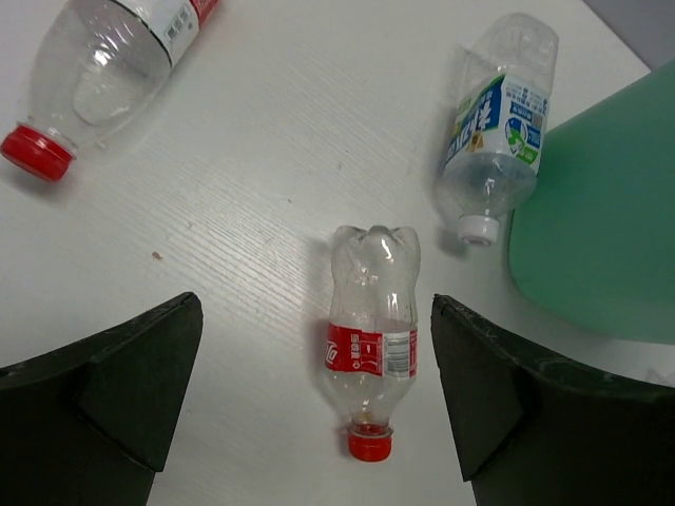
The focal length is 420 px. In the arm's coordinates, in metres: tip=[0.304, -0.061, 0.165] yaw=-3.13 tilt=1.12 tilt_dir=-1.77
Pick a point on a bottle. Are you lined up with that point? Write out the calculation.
Bottle: at (109, 53)
Spot straight below the gripper: (238, 320)
Offset right in the picture ≈ -0.090 m
Offset up in the picture ≈ 0.149 m
Picture right, in the arm's axes = (cos(yaw), sin(yaw)) = (cos(-3.13), sin(-3.13)) = (-1.000, -0.012)
Picture up, in the arm's axes = (-sin(yaw), cos(yaw)) = (0.012, -1.000)
Move = offset right × picture right + offset up × picture up = -0.090 × (-1.000, -0.012) + 0.149 × (0.012, -1.000) = (0.092, -0.148) m
New position = tip + move = (0.304, -0.061) + (0.092, -0.148) = (0.396, -0.209) m
Length of the move = √(0.092² + (-0.148)²) = 0.174 m
Lined up (within 0.02 m)? 0.174 ≥ 0.02, so no
